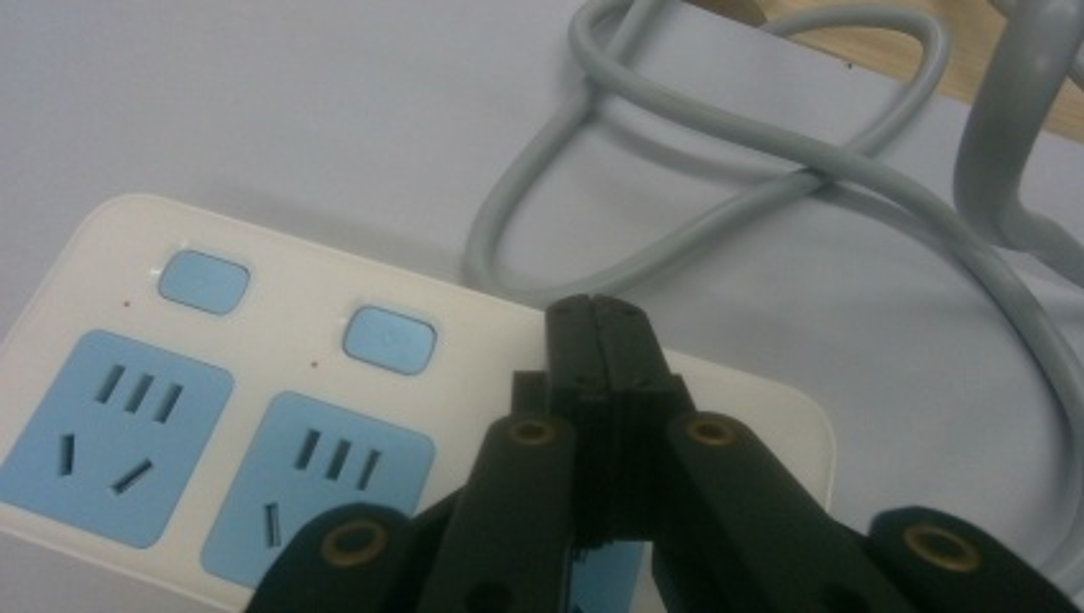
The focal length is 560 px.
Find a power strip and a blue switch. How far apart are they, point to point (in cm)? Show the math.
Power strip: at (254, 379), depth ≈ 11.0 cm
Blue switch: at (205, 282), depth ≈ 11.6 cm
Gap across the image ≈ 2.4 cm
Depth gap = 11.6 − 11.0 = 0.6 cm
Total distance = √(gap across the image² + depth gap²) = √(2.4² + 0.6²) = 2.5 cm
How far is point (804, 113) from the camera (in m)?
0.170
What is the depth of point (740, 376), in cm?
11.2
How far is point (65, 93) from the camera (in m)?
0.165
